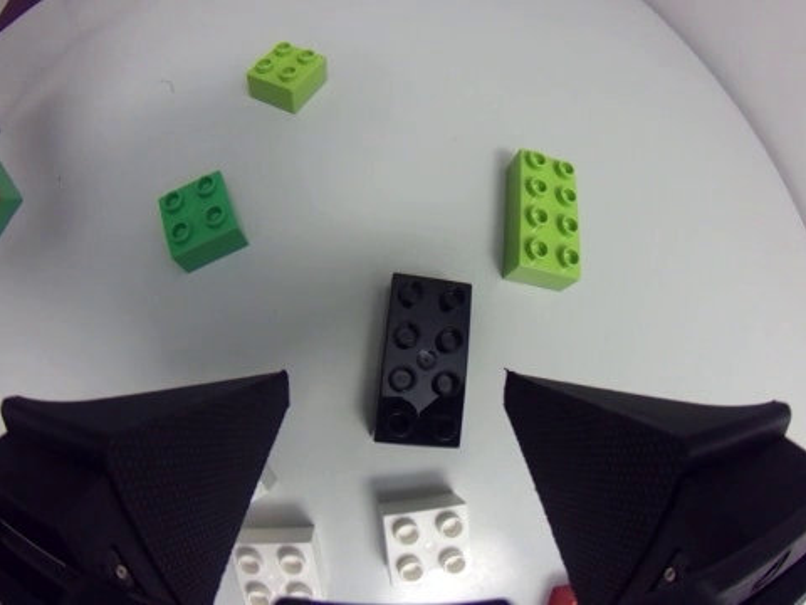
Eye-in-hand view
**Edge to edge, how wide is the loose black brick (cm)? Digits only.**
3.1

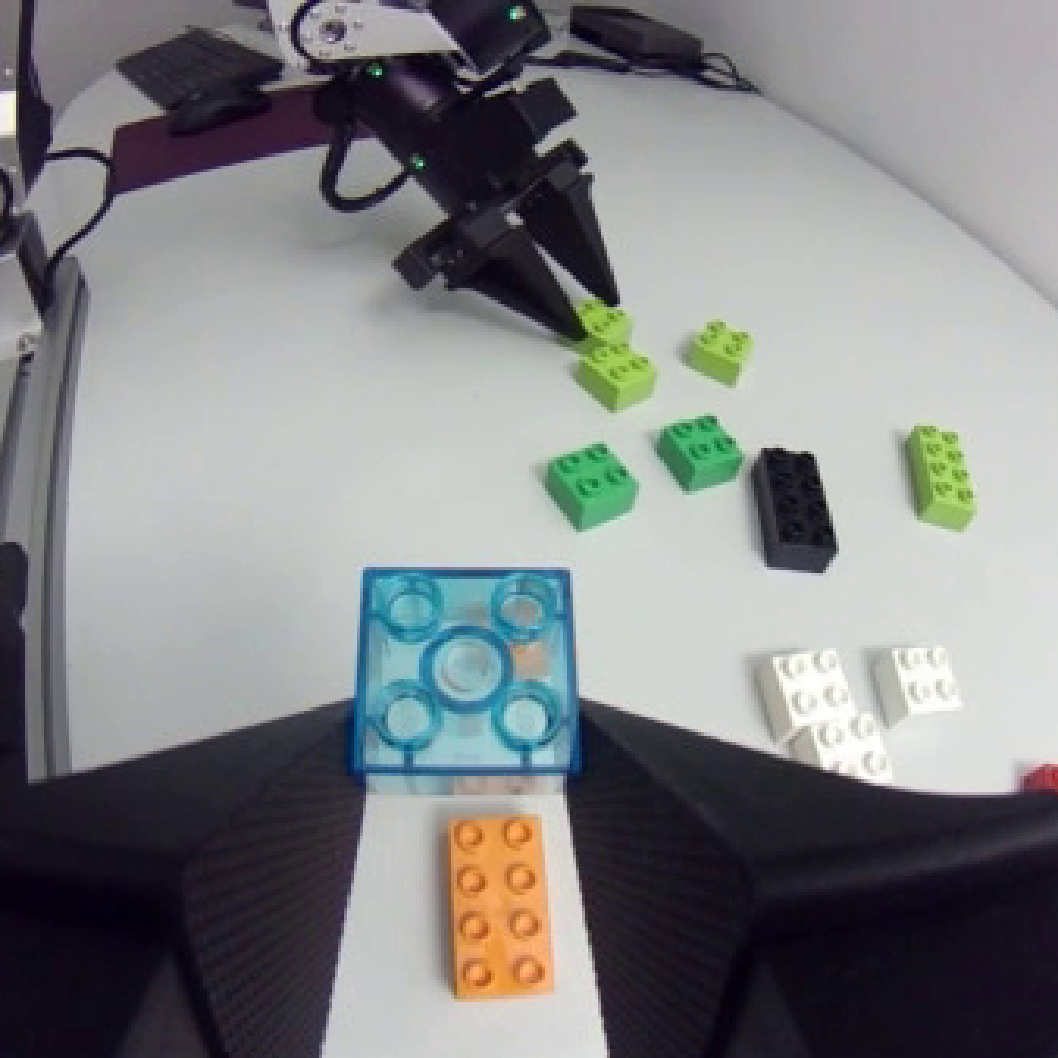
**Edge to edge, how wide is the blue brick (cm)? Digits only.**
3.3

